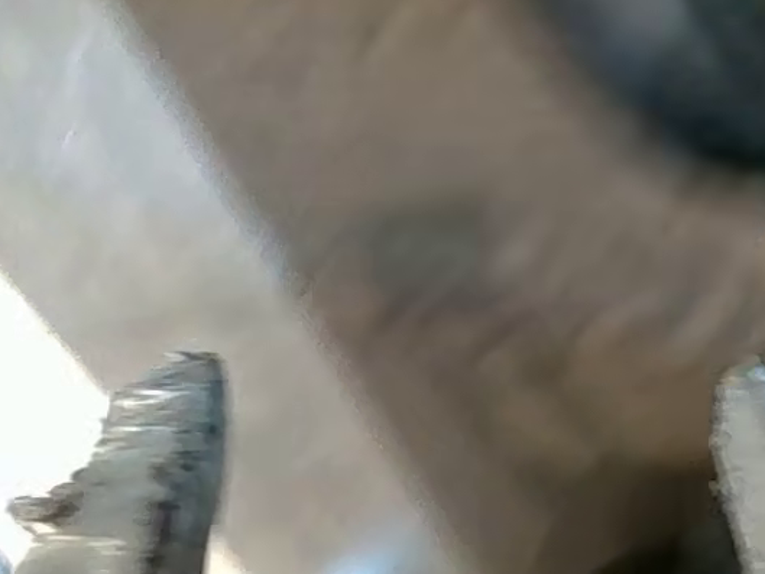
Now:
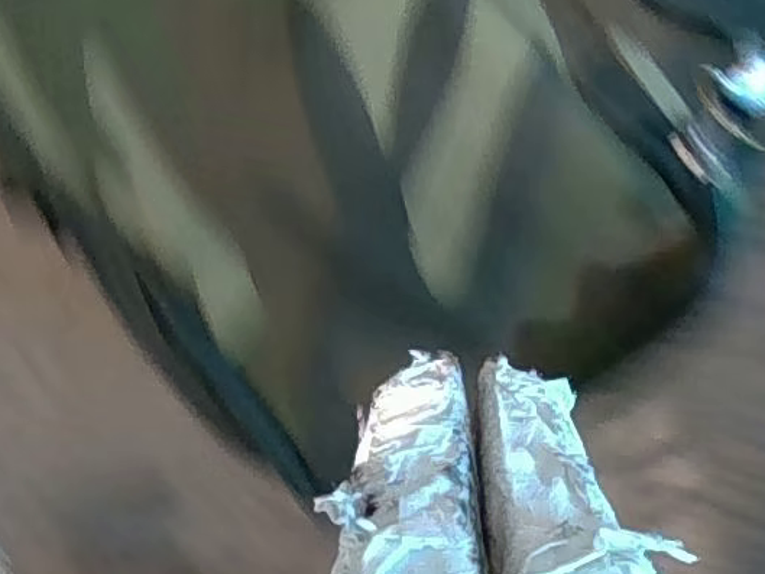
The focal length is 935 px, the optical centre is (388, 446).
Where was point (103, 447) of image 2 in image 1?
[402, 139]
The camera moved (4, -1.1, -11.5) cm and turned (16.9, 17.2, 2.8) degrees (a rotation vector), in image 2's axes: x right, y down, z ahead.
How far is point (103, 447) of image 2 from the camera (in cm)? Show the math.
Match in image 1: (402, 139)
Lens distortion: small
Corrected for the turn = (402, 139) rotated by (-16.9, -17.2, -2.8) degrees = (110, 427)
Parallax in y = 427 - 447 = -20 px
Pixels from centre = 427 - 446 = -19 px
Depth = (focal length * move down - pixels from centre * move ahead) / parallax = (935 * (-1.1) - (-19) * (-11.5)) / (-20) = (-1028.5 - 218.5) / (-20) = -1247 / (-20) = 62.4 cm
